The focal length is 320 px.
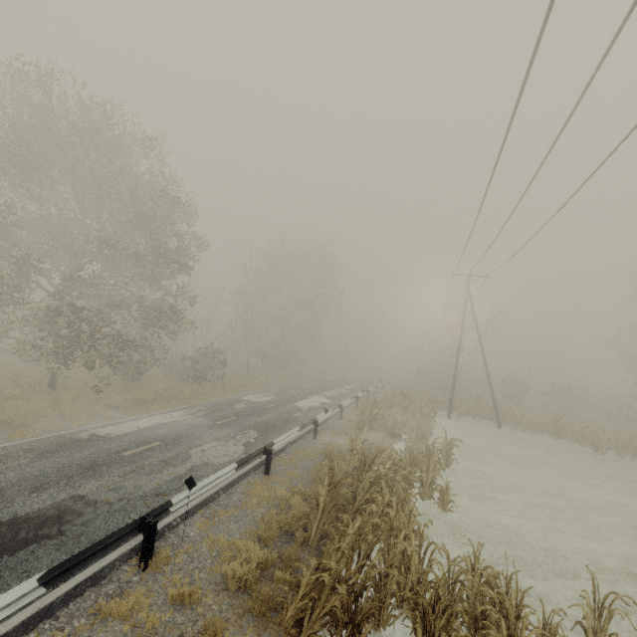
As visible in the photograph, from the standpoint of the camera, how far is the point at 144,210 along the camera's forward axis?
738 inches

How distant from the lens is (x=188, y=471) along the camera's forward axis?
32.2 feet

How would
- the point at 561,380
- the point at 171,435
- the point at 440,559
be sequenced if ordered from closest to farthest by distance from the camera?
the point at 440,559 → the point at 171,435 → the point at 561,380

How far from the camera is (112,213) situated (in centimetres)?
1664

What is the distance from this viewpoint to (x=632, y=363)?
1318 inches

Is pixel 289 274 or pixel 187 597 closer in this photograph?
pixel 187 597

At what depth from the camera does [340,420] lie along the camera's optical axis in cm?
2009

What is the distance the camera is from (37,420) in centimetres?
1348

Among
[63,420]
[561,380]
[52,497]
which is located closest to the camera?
[52,497]

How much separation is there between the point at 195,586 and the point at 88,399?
14.1m

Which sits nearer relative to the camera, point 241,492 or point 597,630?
point 597,630

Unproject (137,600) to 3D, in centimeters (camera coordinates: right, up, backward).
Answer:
(-295, -461, -520)

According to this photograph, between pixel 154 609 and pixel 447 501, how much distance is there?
334 inches

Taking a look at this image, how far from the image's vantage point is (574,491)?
564 inches

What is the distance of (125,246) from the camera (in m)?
17.4

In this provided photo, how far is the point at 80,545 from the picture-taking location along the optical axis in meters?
6.15

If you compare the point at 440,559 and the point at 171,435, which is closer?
the point at 440,559

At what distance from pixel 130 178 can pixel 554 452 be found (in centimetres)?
3028

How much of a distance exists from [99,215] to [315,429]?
16.6 m

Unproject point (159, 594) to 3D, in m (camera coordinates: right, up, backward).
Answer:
(-2.74, -4.77, -5.50)

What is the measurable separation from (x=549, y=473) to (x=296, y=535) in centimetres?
1558
